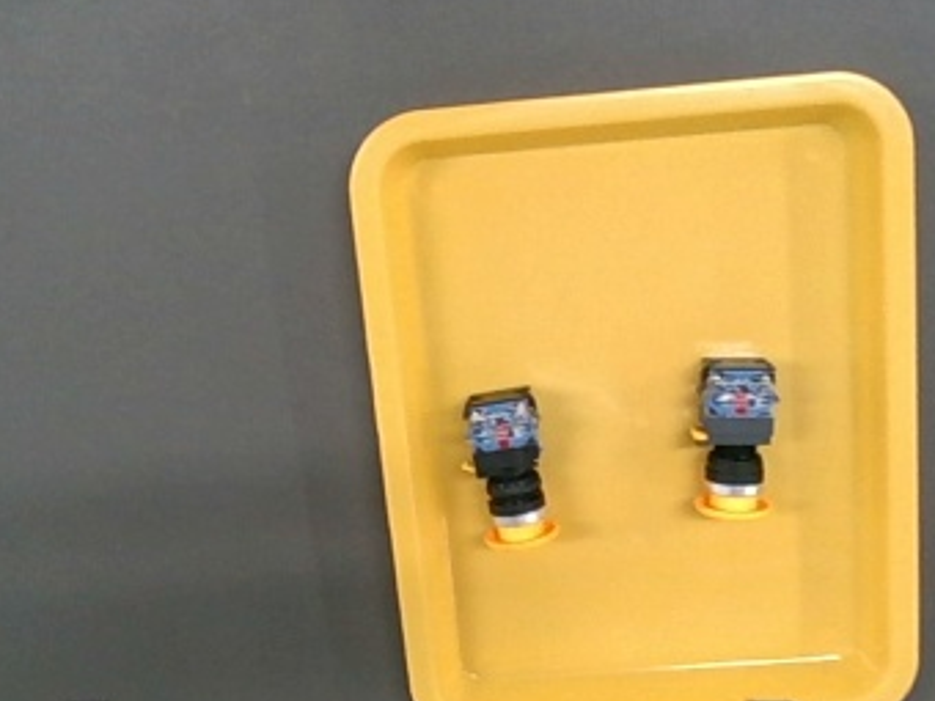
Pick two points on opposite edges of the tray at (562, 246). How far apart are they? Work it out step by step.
True size ≈ 26.5 cm
Edges: (377, 427), (915, 394)
Size in pixels = √((915 − 377)² + (427 − 394)²) = 539 px
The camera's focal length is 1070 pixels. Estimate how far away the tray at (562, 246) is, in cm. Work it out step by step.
Distance from the camera = focal length × true size ÷ size in pixels = 1070 × 26.5 ÷ 539 = 52.6 cm
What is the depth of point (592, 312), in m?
0.540
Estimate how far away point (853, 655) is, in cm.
56.7
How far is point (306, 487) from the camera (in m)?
0.574
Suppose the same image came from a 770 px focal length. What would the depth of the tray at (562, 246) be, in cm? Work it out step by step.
Distance from the camera = focal length × true size ÷ size in pixels = 770 × 26.5 ÷ 539 = 37.9 cm
